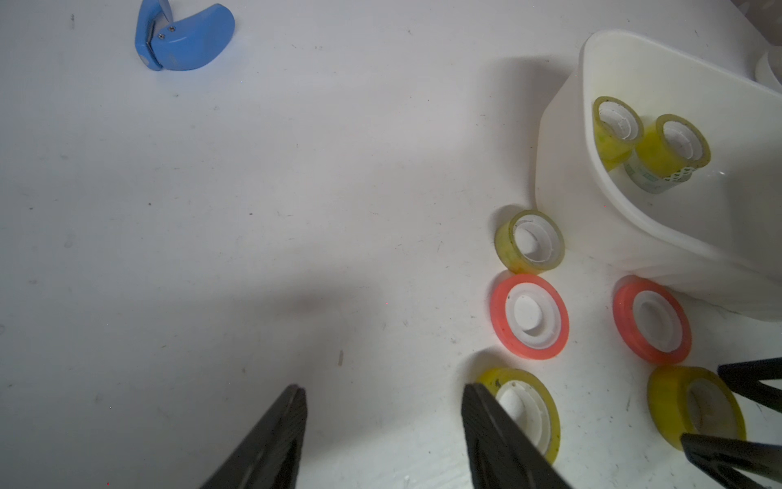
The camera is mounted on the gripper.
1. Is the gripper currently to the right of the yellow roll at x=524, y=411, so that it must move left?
No.
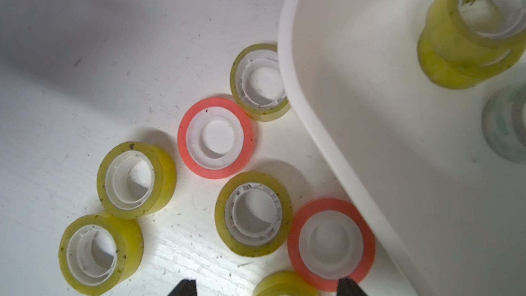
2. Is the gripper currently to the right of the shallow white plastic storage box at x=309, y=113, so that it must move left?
No.
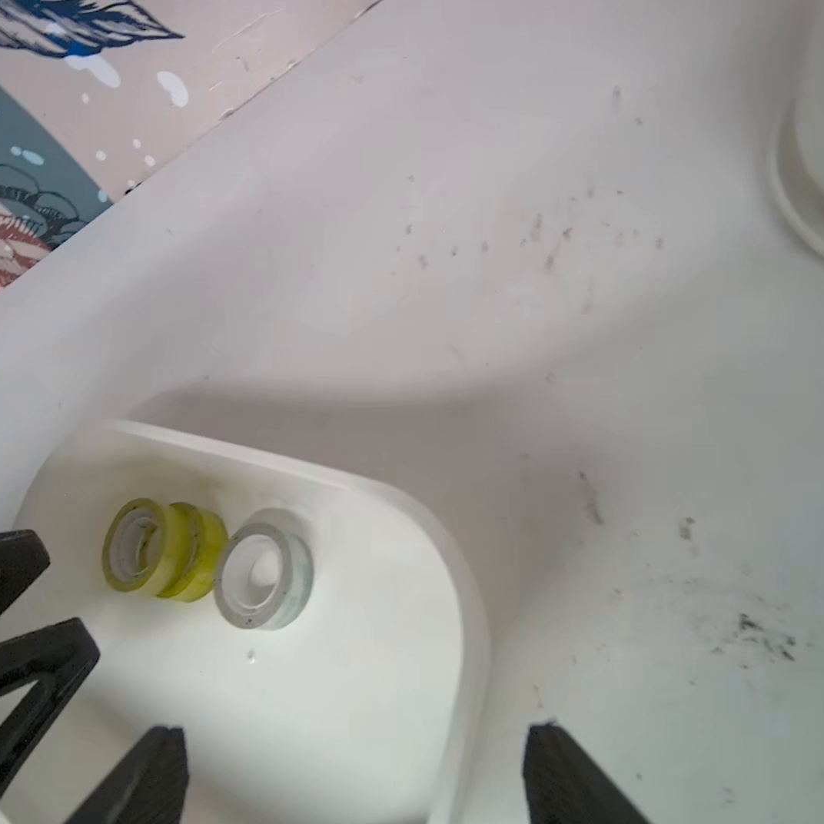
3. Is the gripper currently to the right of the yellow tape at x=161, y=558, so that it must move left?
Yes.
